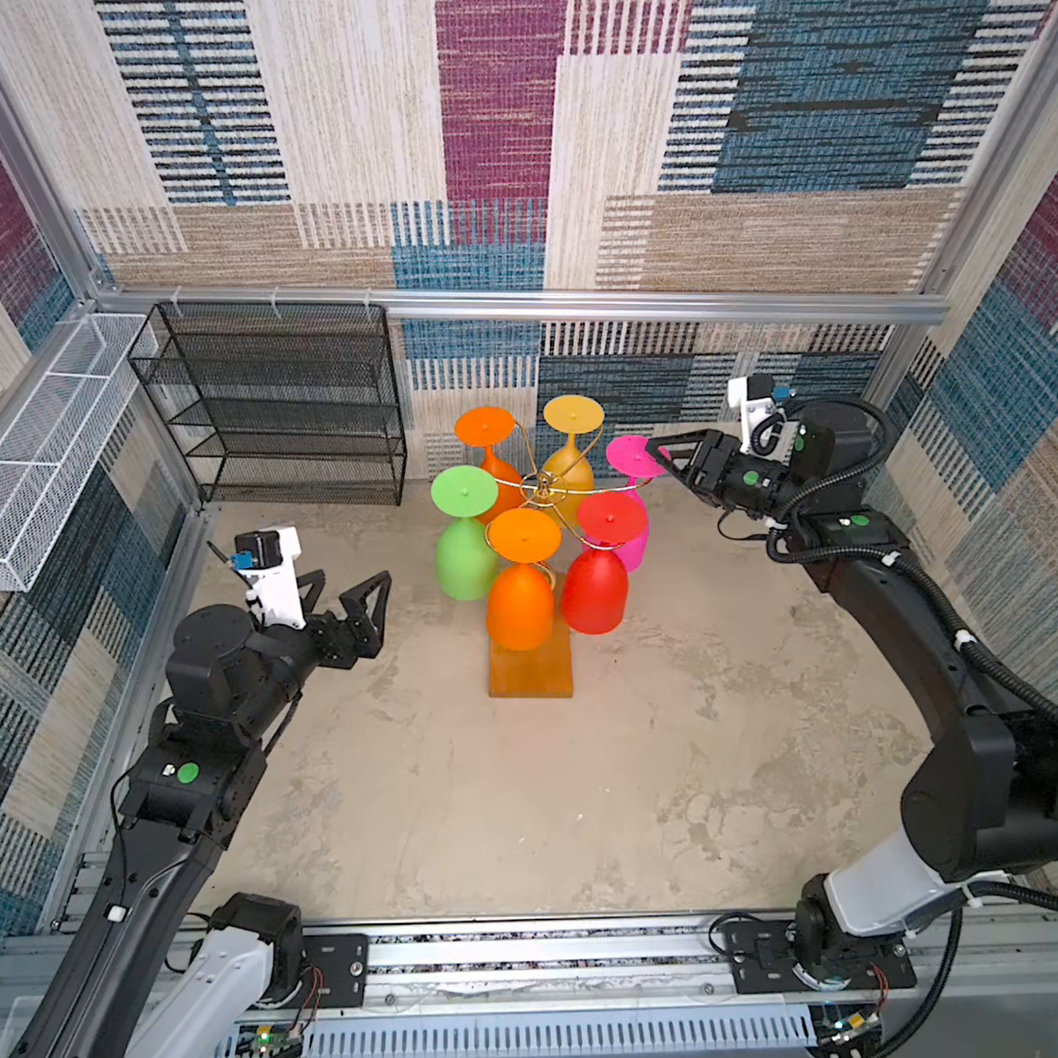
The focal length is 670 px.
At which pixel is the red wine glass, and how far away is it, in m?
(595, 577), 0.777 m
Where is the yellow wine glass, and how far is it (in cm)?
(568, 477), 90.1 cm
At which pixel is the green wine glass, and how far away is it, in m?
(464, 494), 0.752 m
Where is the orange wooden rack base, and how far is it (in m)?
(547, 672), 0.970 m
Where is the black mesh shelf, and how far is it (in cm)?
(265, 403), 112.6 cm
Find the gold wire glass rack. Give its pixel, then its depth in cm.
(541, 482), 77.7 cm
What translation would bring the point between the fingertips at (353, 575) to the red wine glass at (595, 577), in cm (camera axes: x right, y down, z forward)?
26.4, 0.5, 7.8
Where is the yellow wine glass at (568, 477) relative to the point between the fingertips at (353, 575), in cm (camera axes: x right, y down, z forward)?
24.7, -12.4, 20.2
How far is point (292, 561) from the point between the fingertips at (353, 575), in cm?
10.8
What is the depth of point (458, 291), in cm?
97.8
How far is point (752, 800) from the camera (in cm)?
87.4
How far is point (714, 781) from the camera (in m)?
0.884
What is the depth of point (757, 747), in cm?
92.2
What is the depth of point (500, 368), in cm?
109.3
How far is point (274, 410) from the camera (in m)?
1.141
